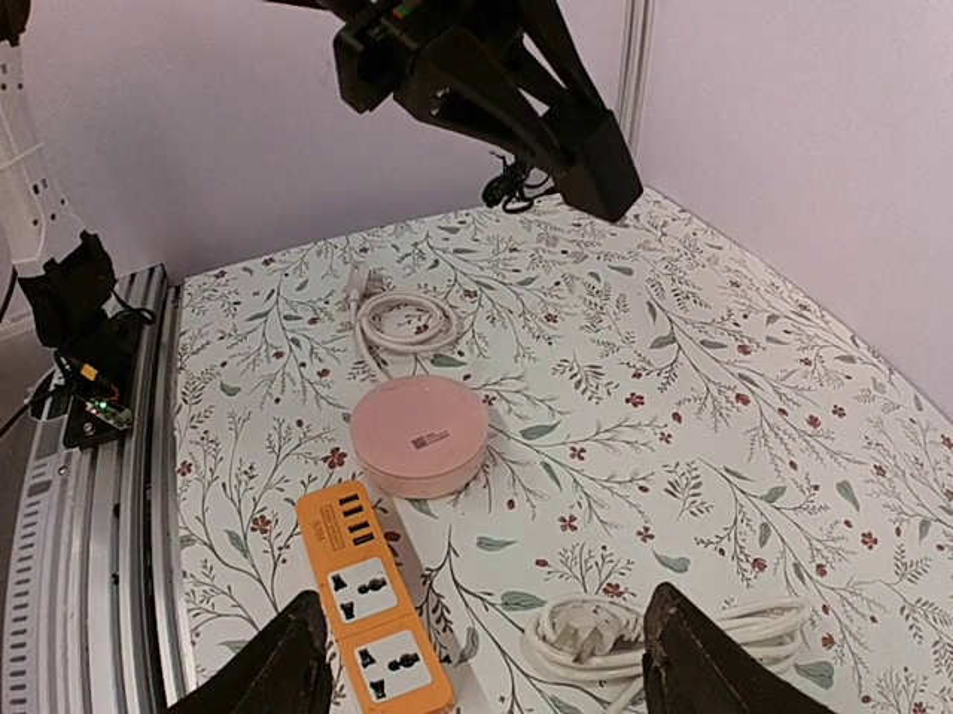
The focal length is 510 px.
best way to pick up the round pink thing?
Grip it gently around its sides from above, keeping it level.
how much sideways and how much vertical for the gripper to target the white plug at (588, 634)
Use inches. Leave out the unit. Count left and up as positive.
[-2.3, -5.8]
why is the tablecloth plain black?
It isn't, it's white with a floral print.
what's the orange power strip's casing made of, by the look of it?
It looks like hard plastic.
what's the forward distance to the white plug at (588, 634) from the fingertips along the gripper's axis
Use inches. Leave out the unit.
3.6
